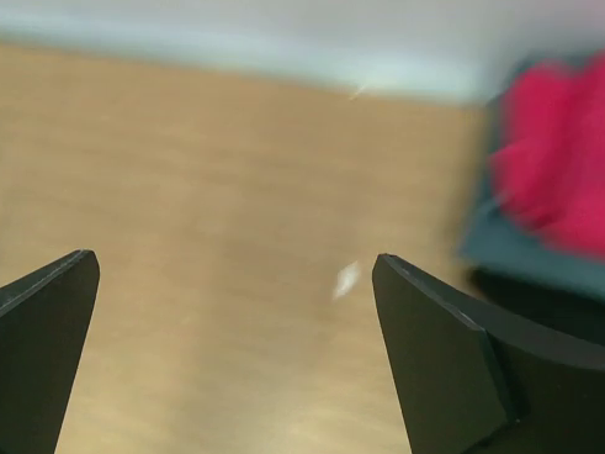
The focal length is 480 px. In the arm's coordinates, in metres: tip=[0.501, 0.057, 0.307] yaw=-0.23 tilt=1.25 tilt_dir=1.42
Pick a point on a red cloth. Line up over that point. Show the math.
Red cloth: pixel (563, 165)
Where the gripper would land: (315, 346)
Offset right in the image ≈ 0.184 m
Offset up in the image ≈ 0.110 m
Image right, in the arm's axes = (cos(yaw), sin(yaw)) = (cos(-0.23), sin(-0.23)) = (0.974, -0.228)
Image up, in the arm's axes = (-sin(yaw), cos(yaw)) = (0.228, 0.974)
Move = offset right · image right + offset up · image up = 0.184 · (0.974, -0.228) + 0.110 · (0.228, 0.974) = (0.204, 0.065) m
New position = tip + move = (0.501, 0.057) + (0.204, 0.065) = (0.705, 0.122) m
Length of the move = √(0.204² + 0.065²) = 0.214 m
Lined up before moving (within 0.02 m)? 0.214 ≥ 0.02, so no
